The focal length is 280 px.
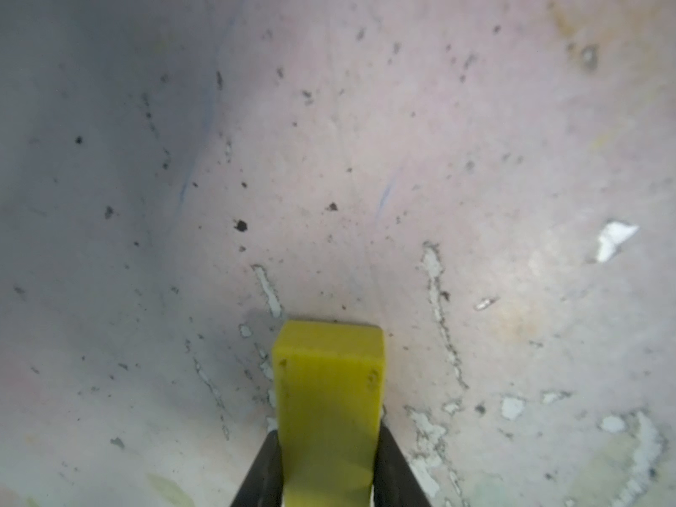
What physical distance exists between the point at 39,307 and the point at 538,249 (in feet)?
0.513

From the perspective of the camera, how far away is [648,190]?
0.060m

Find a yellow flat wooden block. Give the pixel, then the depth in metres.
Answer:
(329, 372), 0.070 metres

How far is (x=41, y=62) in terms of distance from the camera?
6.9 cm

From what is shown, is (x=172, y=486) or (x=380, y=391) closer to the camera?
(x=380, y=391)

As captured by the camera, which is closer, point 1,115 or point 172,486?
point 1,115

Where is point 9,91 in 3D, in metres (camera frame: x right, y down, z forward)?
(-0.084, -0.039, 0.072)

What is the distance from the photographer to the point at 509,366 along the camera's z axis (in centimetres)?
7.6

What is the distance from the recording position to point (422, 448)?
0.296 feet

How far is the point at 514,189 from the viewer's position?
0.063m

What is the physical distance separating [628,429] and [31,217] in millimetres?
182

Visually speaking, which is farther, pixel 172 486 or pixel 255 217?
pixel 172 486

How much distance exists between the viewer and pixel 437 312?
7.4 centimetres

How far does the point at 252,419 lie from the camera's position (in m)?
0.098

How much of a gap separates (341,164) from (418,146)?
0.017 metres

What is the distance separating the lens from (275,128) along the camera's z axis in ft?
0.217

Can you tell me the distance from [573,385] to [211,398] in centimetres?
11.2

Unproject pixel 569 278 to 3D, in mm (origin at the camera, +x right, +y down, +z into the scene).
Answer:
(53, 6, 67)
